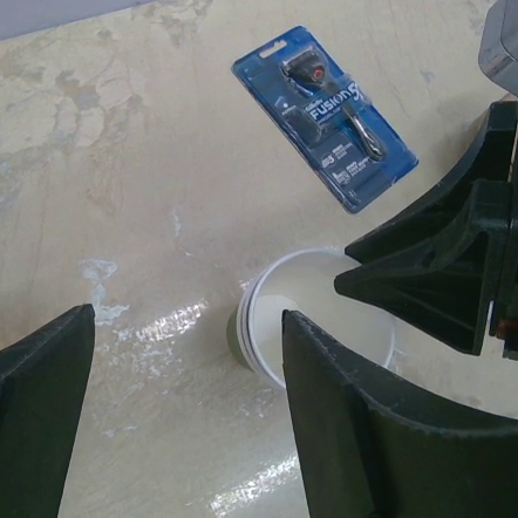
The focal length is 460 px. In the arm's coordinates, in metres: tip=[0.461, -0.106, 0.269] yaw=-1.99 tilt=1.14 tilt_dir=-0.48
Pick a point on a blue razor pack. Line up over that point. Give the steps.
Blue razor pack: pixel (317, 104)
Where the gripper would land: (160, 355)
Error right in the picture: about 0.143 m
Error up in the picture: about 0.236 m
Picture right, in the arm's axes = (cos(yaw), sin(yaw)) = (cos(-1.99), sin(-1.99)) = (-0.407, -0.913)
Picture up, in the arm's axes = (-sin(yaw), cos(yaw)) = (0.913, -0.407)
Move = error right * picture right + error up * picture up = 0.143 * (-0.407, -0.913) + 0.236 * (0.913, -0.407) = (0.157, -0.227) m
Target = tip + move = (0.461, -0.106) + (0.157, -0.227) = (0.618, -0.333) m
Distance to move = sqrt(0.157^2 + (-0.227)^2) = 0.276 m
Lined up before moving (within 0.02 m)? 0.276 >= 0.02, so no
